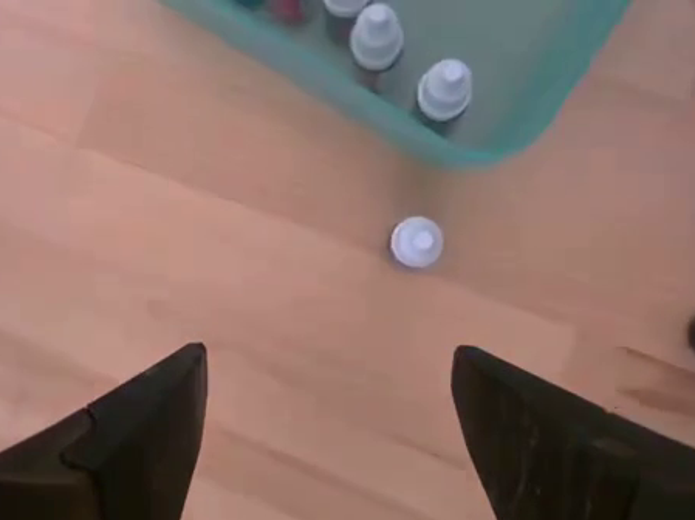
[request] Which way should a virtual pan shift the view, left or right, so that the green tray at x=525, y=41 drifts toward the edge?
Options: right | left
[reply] left
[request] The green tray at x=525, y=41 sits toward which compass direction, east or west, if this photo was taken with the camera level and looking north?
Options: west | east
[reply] east
